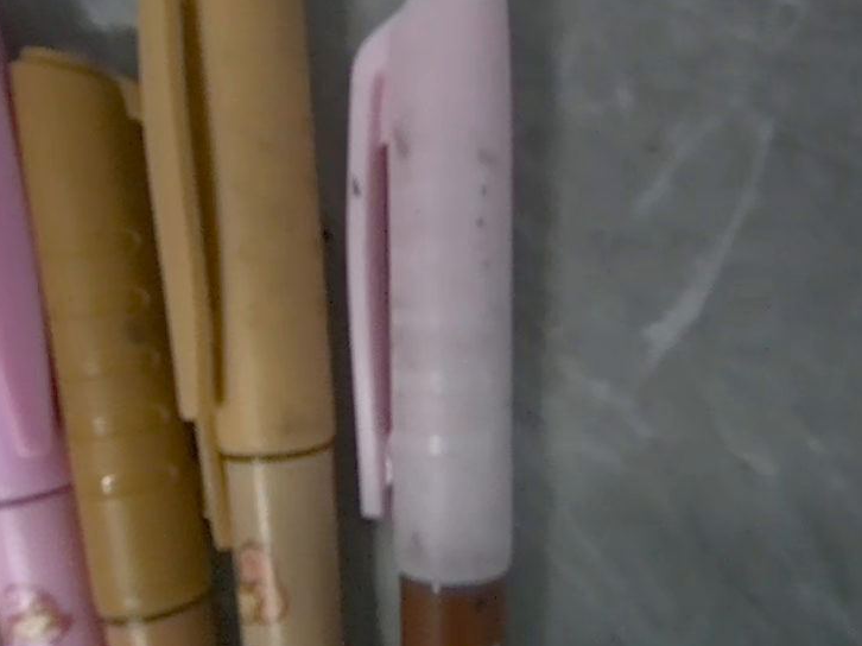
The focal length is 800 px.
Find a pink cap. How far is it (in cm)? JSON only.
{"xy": [428, 206], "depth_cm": 8.0}
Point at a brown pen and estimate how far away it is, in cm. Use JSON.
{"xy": [71, 102], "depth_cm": 8.3}
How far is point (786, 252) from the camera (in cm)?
8.8
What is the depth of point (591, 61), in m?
0.09
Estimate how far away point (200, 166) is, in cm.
8.2
